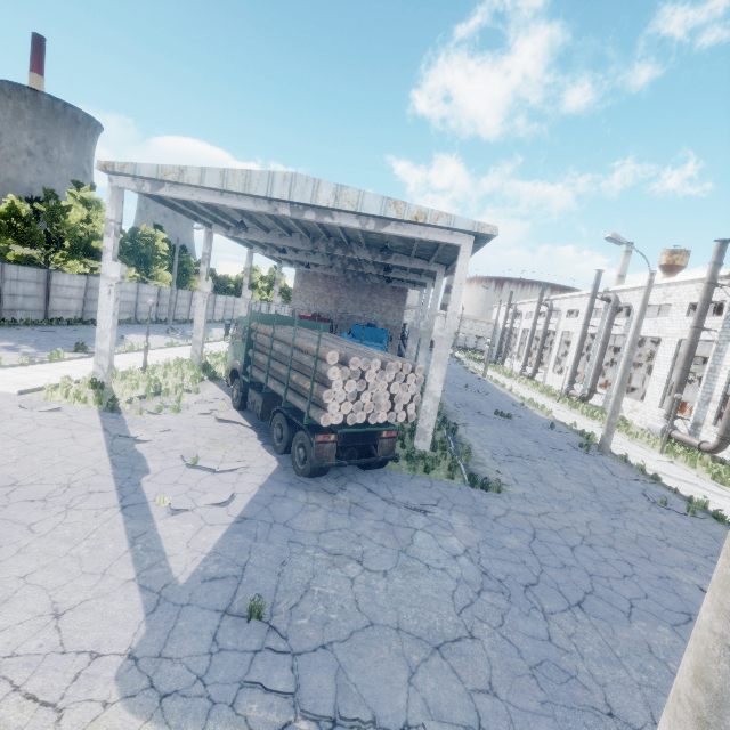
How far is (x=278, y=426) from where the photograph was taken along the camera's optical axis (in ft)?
37.3

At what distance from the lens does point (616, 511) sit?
1141 centimetres

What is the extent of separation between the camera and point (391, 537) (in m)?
7.91

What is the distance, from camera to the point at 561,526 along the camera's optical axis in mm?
9805

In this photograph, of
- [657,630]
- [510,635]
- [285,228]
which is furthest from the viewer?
[285,228]

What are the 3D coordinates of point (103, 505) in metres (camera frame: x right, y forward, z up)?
(-5.18, 7.23, -2.79)

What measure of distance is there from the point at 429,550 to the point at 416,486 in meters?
2.96

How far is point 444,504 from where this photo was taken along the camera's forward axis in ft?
32.2

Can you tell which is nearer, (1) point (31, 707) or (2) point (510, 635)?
(1) point (31, 707)

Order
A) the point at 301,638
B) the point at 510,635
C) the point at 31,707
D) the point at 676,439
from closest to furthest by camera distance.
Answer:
the point at 31,707 → the point at 301,638 → the point at 510,635 → the point at 676,439

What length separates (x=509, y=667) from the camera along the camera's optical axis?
17.3 ft

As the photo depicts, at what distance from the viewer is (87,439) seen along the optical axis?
984cm

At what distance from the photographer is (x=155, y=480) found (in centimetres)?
845

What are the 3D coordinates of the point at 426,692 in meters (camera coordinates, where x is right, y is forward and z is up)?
(0.78, 4.70, -4.22)

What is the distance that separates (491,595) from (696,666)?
4.43 metres

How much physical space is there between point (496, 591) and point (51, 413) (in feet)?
42.7

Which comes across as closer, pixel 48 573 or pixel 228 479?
pixel 48 573

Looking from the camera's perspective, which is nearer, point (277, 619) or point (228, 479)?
point (277, 619)

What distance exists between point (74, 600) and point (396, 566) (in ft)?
16.6

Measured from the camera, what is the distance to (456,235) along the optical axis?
12766 millimetres

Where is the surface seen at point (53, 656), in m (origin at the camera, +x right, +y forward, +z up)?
(-3.70, 4.33, -3.46)

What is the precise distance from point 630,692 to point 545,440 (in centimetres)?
1435

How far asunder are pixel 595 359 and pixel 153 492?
36.2m
